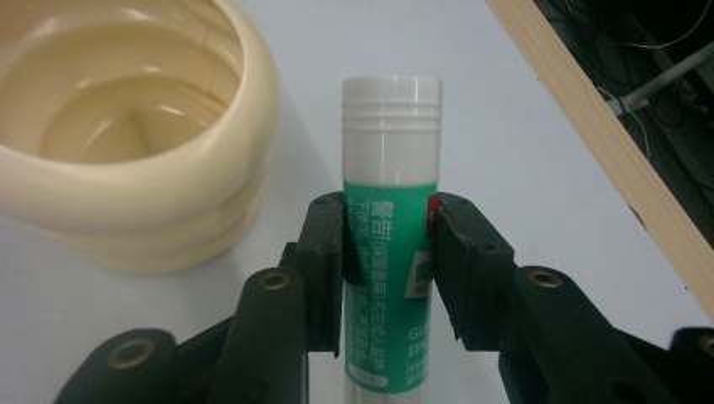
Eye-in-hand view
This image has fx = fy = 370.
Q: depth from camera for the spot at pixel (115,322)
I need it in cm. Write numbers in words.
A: Seventeen centimetres
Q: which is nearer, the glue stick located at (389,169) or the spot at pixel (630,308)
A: The glue stick located at (389,169)
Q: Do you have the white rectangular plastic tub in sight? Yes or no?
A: No
